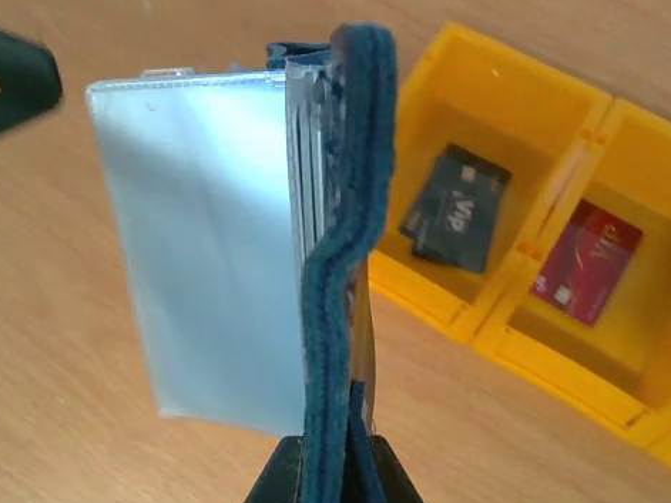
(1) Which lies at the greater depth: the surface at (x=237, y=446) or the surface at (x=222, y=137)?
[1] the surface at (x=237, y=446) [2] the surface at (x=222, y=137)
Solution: 1
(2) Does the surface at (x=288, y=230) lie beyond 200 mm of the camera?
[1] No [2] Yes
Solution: 1
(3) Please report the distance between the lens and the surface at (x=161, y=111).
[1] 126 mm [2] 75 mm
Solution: 1
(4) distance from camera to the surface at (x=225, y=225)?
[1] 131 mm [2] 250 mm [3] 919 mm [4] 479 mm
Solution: 1
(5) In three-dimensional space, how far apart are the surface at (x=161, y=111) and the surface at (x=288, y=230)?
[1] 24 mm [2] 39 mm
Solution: 2
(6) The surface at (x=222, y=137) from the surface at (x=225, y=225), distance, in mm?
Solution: 20 mm
